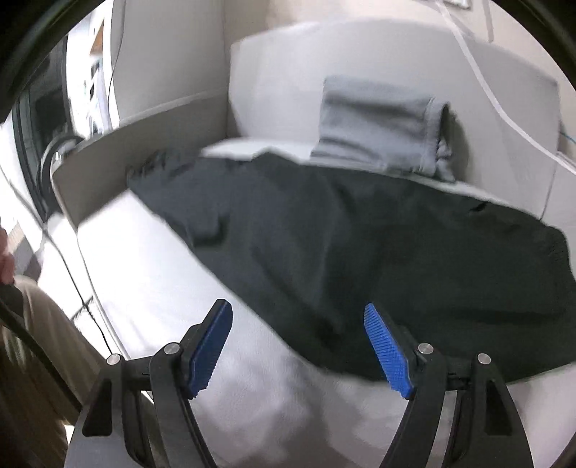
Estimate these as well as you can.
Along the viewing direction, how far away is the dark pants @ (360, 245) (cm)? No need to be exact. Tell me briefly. The dark pants @ (360, 245) is at a depth of 21 cm.
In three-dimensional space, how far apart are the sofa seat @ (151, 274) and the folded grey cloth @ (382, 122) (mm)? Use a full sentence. The distance of the sofa seat @ (151, 274) from the folded grey cloth @ (382, 122) is about 499 mm.
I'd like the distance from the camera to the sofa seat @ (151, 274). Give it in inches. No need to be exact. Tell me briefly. The sofa seat @ (151, 274) sits 8 in from the camera.
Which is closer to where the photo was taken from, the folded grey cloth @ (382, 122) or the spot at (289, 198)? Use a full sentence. Of the folded grey cloth @ (382, 122) and the spot at (289, 198), the camera is closer to the spot at (289, 198).
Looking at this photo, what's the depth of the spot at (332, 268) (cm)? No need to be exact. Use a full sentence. In camera coordinates, the spot at (332, 268) has a depth of 19 cm.
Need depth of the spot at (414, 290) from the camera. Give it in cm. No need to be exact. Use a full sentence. The camera sees the spot at (414, 290) at a depth of 17 cm.
